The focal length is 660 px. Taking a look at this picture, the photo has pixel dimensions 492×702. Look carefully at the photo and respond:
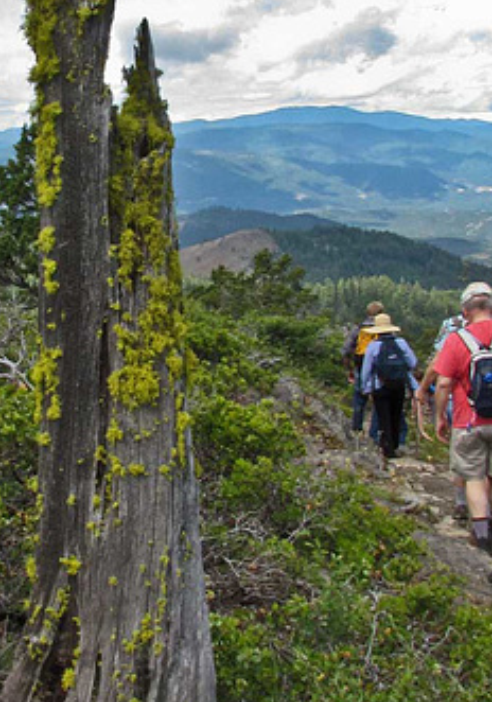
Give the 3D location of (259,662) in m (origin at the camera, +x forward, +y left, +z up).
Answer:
(5.42, -0.09, -2.41)

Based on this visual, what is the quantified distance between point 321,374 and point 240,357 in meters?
8.56

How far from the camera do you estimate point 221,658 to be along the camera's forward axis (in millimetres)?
5544

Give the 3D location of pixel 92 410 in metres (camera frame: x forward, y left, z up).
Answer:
(4.25, 1.00, -0.37)

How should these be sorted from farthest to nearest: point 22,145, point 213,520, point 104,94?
point 22,145, point 213,520, point 104,94

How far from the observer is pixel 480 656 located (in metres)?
5.11

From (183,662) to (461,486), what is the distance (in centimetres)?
492

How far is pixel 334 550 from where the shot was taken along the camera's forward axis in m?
8.18

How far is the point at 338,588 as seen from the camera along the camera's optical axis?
6.44 metres

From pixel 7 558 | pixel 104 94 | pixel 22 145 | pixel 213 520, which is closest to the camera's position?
pixel 104 94

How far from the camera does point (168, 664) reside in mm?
4325

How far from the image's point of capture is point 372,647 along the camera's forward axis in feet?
19.0

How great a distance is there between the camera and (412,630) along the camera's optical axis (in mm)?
6163

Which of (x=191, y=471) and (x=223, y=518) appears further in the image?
(x=223, y=518)

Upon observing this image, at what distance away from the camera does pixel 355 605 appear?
20.1ft

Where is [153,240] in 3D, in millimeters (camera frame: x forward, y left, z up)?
(4105, 592, 707)

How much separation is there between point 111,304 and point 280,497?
15.6 ft

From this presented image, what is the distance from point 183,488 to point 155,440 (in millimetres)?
403

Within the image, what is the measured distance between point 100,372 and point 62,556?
1.27 metres

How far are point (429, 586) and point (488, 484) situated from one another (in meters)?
1.78

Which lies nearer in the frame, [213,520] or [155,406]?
[155,406]

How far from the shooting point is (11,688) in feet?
15.2

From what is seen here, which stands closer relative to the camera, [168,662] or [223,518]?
[168,662]
